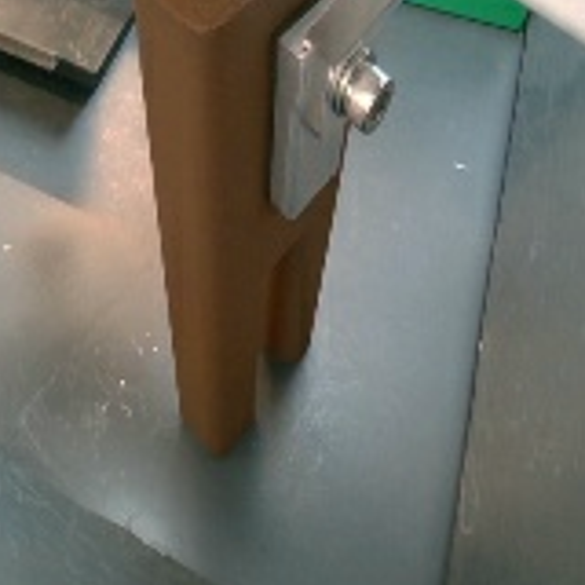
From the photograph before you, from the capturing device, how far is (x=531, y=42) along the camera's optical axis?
1.049 ft

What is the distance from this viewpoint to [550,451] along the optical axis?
20.4cm

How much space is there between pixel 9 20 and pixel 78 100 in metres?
0.058

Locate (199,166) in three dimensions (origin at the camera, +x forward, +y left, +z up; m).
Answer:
(0.121, 0.020, 0.020)

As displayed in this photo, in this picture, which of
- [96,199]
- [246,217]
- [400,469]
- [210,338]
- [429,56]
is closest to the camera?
[246,217]

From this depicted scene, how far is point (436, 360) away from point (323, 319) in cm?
4.9

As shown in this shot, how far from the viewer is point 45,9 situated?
29.8 centimetres

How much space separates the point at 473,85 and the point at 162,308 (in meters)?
0.194

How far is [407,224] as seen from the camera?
27.6cm

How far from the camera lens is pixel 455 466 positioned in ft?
0.765

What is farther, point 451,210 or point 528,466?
point 451,210

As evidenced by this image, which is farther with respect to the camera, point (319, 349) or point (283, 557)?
point (319, 349)

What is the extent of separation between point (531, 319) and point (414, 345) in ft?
0.150

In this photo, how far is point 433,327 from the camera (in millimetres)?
256

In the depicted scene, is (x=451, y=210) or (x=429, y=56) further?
(x=429, y=56)

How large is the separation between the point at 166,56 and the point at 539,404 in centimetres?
16.7

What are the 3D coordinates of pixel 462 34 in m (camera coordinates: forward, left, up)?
(0.334, -0.098, 0.112)

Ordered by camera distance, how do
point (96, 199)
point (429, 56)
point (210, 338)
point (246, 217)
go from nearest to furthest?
point (246, 217), point (210, 338), point (96, 199), point (429, 56)

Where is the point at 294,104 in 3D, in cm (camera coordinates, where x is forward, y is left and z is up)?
(11.8, 0.0, 2.9)

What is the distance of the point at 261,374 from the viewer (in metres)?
0.237

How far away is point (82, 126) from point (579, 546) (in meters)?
0.246

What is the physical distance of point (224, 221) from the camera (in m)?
0.134

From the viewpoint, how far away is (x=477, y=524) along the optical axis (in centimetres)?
20.9
